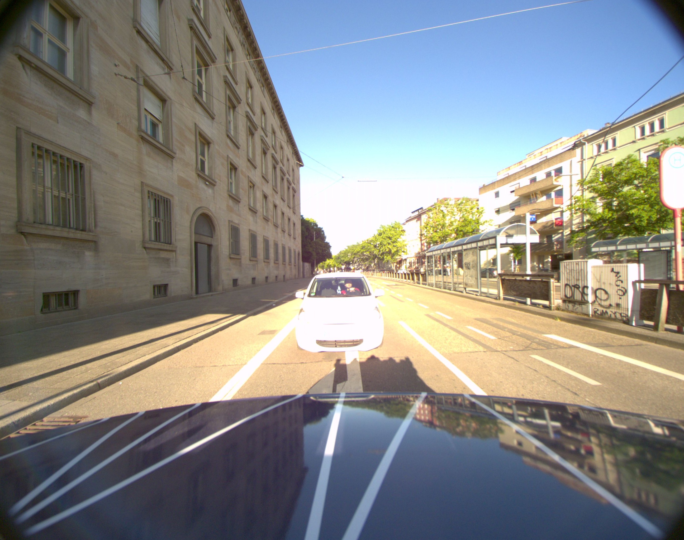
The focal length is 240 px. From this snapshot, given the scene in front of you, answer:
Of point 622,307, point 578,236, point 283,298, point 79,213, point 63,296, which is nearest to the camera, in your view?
point 622,307

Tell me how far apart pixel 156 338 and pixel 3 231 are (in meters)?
3.88

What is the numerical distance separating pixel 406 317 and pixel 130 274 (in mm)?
9605

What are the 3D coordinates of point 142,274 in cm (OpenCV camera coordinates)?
(-739, 5, 883)

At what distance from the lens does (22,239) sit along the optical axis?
5.51 meters

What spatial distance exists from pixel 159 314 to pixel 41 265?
130 inches

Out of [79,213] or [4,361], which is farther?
[79,213]

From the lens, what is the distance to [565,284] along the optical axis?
665cm

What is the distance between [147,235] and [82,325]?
382 centimetres

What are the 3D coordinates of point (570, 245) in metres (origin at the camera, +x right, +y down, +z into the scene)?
(27.88, -3.35, 29.47)

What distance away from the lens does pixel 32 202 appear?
5.97 m

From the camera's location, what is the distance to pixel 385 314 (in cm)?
870

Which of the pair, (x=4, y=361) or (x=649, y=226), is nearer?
(x=4, y=361)

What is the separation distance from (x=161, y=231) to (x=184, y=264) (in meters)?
1.70

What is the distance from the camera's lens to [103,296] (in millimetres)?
7399

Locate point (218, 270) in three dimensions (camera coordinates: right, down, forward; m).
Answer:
(-7.35, -0.11, 14.14)

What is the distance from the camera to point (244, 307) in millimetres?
10635

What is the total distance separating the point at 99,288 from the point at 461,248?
47.9 feet

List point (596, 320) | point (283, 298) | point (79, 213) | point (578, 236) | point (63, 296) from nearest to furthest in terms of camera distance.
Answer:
point (596, 320)
point (63, 296)
point (79, 213)
point (283, 298)
point (578, 236)

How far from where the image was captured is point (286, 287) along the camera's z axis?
21667 mm

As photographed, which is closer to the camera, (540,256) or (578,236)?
(578,236)

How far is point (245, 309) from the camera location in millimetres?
10091

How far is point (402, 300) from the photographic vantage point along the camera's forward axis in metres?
12.1
